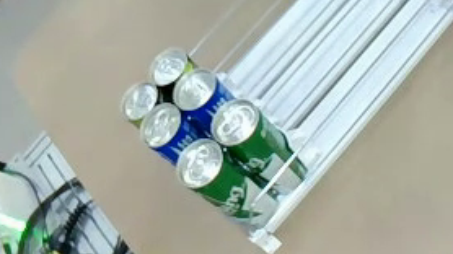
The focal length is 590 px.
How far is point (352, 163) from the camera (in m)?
0.706
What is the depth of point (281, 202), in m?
0.716
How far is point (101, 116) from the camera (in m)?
1.012
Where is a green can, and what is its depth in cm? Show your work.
Location: (253, 140)
Edges: (241, 164), (276, 129)
Apparent size = √((276 − 241)² + (164 − 129)²) = 49 px
True size ≈ 5.4 cm
Depth = focal length × true size / apparent size = 590 × 5.4 / 49 = 65.0 cm
